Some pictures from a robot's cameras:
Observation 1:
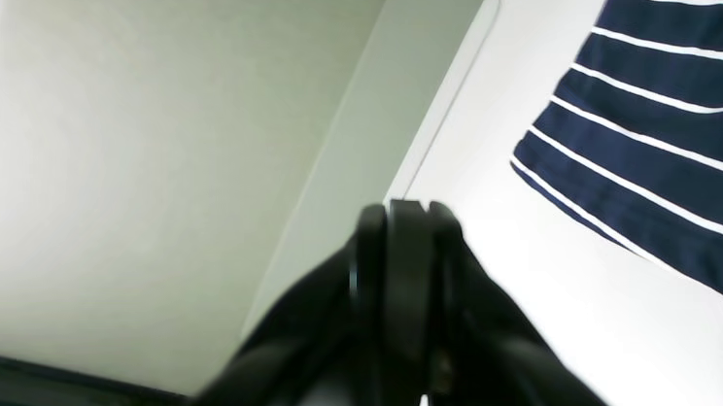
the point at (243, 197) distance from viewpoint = 67 cm.
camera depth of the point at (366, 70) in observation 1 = 64 cm.
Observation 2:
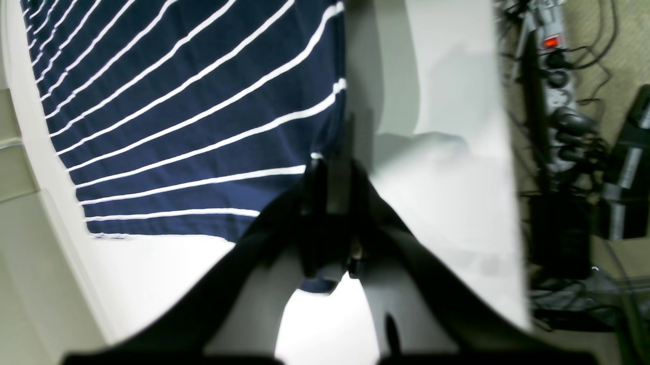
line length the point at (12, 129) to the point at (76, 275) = 31 cm.
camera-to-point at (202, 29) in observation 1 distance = 61 cm.
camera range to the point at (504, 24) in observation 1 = 54 cm.
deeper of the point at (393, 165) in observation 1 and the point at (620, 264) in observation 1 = The point at (393, 165) in observation 1.
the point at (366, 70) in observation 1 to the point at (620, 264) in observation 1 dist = 43 cm.
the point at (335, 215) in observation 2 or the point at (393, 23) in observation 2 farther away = The point at (393, 23) in observation 2.
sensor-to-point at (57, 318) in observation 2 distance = 53 cm.
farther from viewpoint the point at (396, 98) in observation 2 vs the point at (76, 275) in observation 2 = The point at (76, 275) in observation 2.
